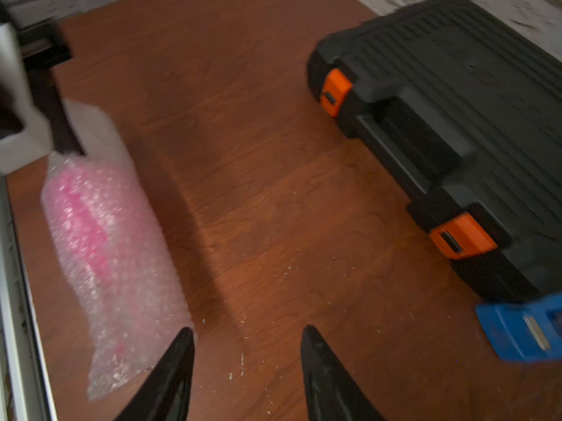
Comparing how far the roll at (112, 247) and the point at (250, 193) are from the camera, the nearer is the roll at (112, 247).
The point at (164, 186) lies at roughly 29.7 cm from the camera.
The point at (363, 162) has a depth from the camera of 34.5 cm.
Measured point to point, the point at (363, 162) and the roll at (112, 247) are 31.4 cm apart.
